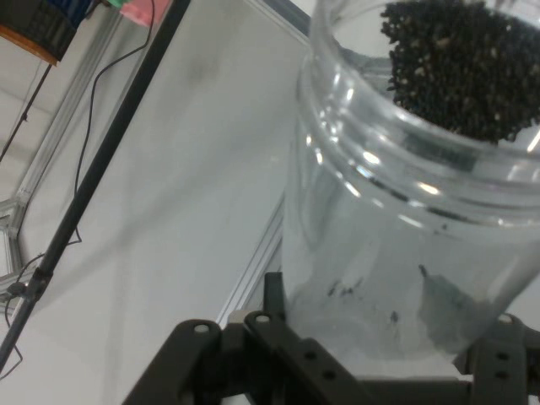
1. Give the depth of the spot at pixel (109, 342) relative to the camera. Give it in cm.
152.4 cm.
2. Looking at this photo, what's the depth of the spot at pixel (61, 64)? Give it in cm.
344.5 cm.
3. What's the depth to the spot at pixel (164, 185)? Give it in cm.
169.0 cm.
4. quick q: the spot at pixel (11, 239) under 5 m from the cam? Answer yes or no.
Yes.
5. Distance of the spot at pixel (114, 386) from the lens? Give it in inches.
56.2 in.
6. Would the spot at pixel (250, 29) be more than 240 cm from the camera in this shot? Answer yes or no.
No.
